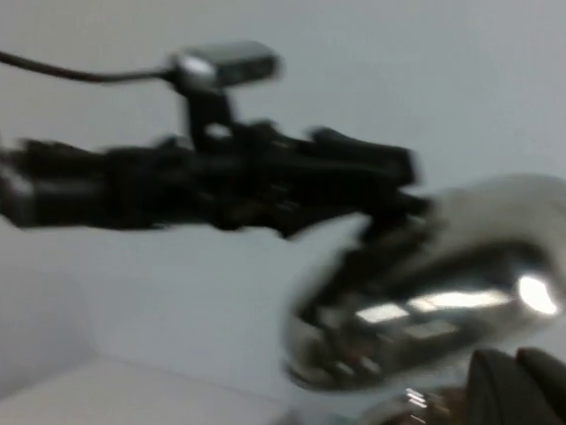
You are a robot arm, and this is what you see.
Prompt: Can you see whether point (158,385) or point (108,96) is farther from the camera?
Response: point (158,385)

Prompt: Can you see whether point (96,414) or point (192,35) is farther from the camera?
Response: point (96,414)

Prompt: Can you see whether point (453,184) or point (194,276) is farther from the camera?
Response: point (194,276)

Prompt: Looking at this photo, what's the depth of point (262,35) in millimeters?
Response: 785 mm

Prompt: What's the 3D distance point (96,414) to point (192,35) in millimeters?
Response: 644 mm

